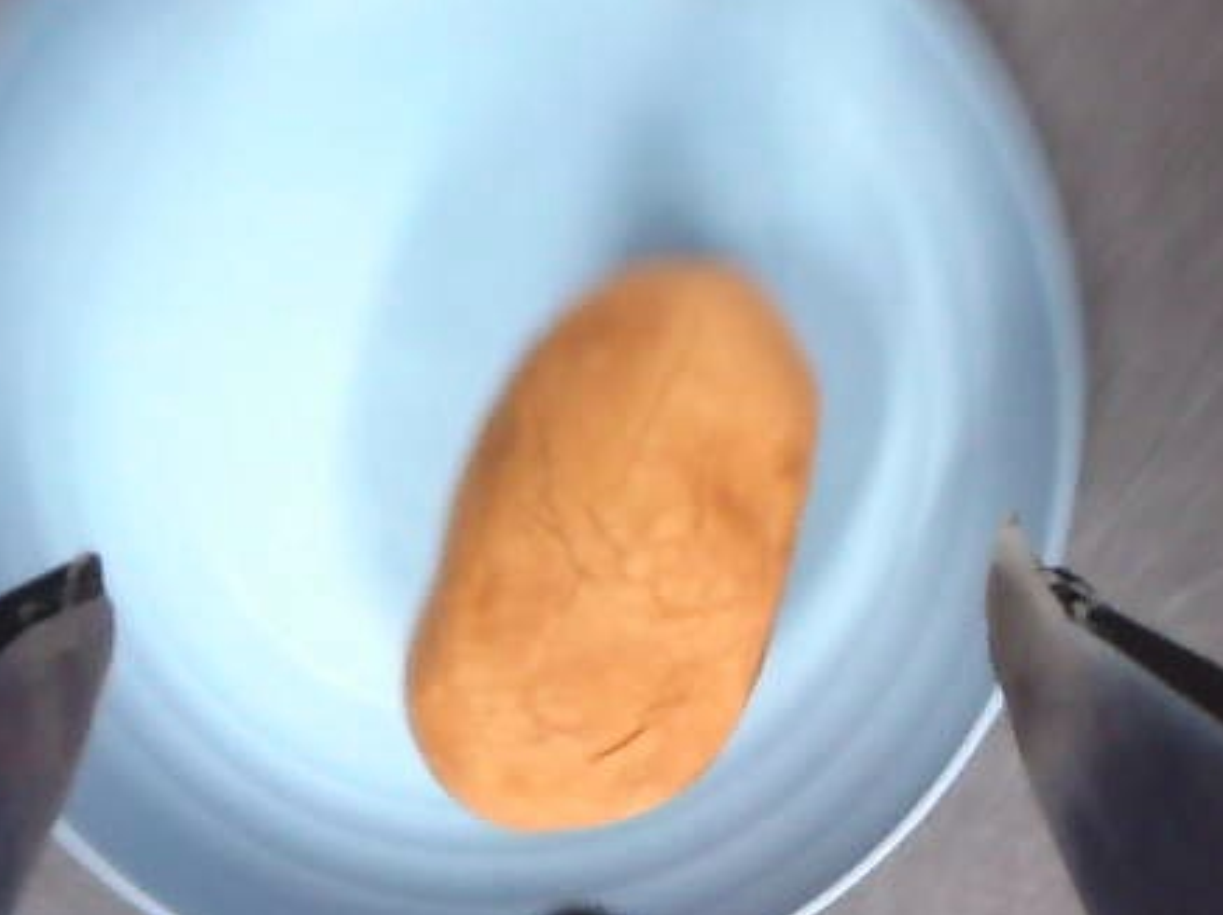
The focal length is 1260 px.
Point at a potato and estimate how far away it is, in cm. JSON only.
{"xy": [597, 628], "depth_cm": 17.6}
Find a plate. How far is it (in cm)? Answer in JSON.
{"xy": [429, 34], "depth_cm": 22.8}
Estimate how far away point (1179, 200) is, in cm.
22.8
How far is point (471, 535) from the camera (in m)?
0.186
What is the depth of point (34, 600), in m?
0.115
